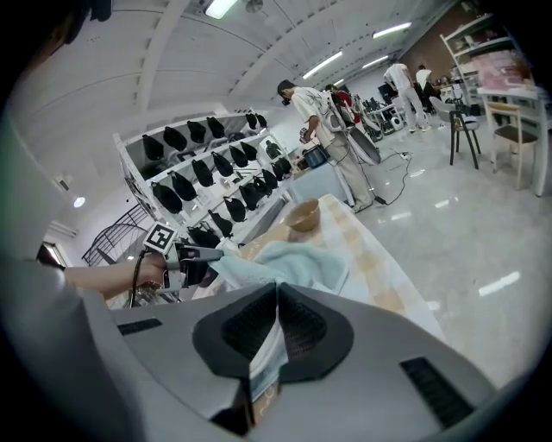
<question>Which of the towel at column 297, row 258 and the spot at pixel column 376, row 285 is the camera farther from? Format: JSON</question>
<answer>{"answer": "towel at column 297, row 258"}</answer>
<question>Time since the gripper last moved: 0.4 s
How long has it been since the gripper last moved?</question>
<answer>It has been 0.4 s since the gripper last moved.</answer>
<question>Out of the spot at pixel column 209, row 221 and the spot at pixel column 235, row 194, which one is the farther away? Format: JSON</question>
<answer>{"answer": "spot at pixel column 235, row 194"}</answer>
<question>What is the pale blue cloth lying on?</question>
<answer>A table with a checkered cover</answer>
<question>Looking at this photo, what's the depth of the spot at pixel column 244, row 291 in mm? Format: JSON</question>
<answer>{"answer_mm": 89}</answer>
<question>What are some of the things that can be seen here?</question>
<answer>Cloth, bowl, table, people, chairs, shelves, dark bags</answer>
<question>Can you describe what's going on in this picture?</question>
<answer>A fisheye view past a gripper's jaws shows a workshop-like room with people standing around and racks along the side.</answer>
